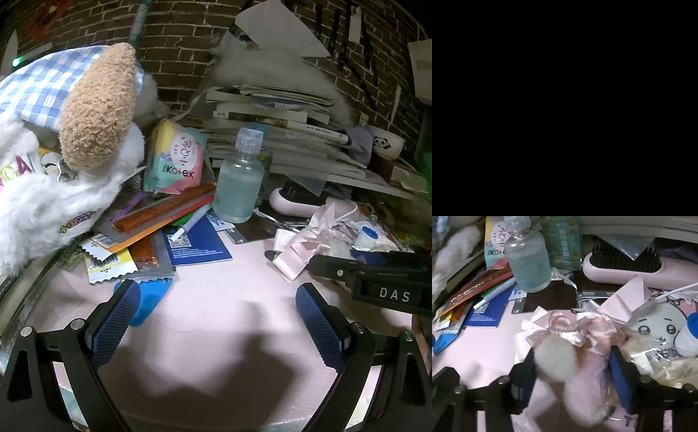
the pink ribboned plush at (587, 381) to the surface at (513, 357) straight line: 7.9 cm.
the pink ribboned plush at (587, 381) distance to camera: 10.0 cm.
camera depth of the surface at (513, 357): 14.5 cm.
camera depth of the surface at (483, 416): 10.9 cm.
depth of the surface at (691, 381): 8.6 cm.
